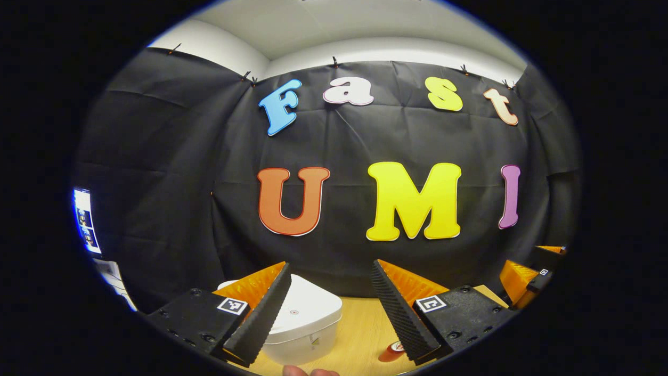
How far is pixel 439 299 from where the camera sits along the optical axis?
59mm

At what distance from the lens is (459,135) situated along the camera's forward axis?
0.514m

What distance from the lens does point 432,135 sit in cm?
54.7

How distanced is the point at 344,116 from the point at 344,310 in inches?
34.72

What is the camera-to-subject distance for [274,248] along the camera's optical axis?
62.0 cm

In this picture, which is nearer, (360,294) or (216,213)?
(360,294)

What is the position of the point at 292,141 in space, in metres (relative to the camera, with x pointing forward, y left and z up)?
(0.695, 0.180, 0.229)

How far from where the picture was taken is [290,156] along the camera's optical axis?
0.682m

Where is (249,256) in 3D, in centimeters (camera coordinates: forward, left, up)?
(66.1, 39.3, -35.6)

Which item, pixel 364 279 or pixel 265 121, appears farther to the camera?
pixel 265 121

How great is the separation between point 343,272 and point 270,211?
393 mm

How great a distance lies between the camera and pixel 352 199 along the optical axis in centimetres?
57.6

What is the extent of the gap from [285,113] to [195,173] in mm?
539

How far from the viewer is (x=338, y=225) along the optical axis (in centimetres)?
57.2

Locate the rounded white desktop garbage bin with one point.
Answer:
[300, 316]

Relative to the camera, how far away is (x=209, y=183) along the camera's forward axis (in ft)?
2.206

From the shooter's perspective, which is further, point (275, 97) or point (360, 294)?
point (275, 97)

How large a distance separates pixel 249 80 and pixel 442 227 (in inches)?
54.83
